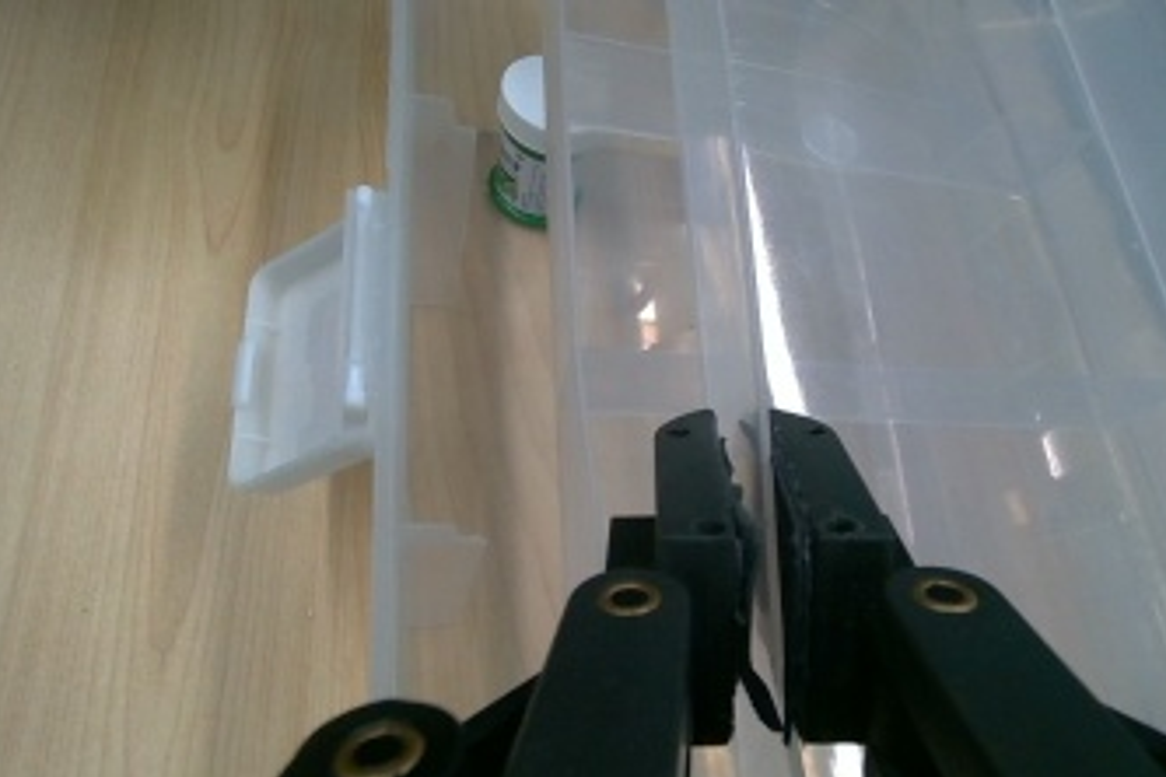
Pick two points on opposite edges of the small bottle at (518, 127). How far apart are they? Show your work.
True span ≈ 6.1 cm
Edge pixels: (518, 61), (518, 218)
Span in pixels = 218 - 61 = 157 px
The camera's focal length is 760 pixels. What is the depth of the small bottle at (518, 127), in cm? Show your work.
Distance from the camera = focal length * true span / span in pixels = 760 * 6.1 / 157 = 29.5 cm
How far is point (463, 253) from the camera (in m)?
0.308
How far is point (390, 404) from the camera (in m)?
0.169
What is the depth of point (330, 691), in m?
0.227
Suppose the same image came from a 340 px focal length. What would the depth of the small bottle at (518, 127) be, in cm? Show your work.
Distance from the camera = focal length * true span / span in pixels = 340 * 6.1 / 157 = 13.2 cm
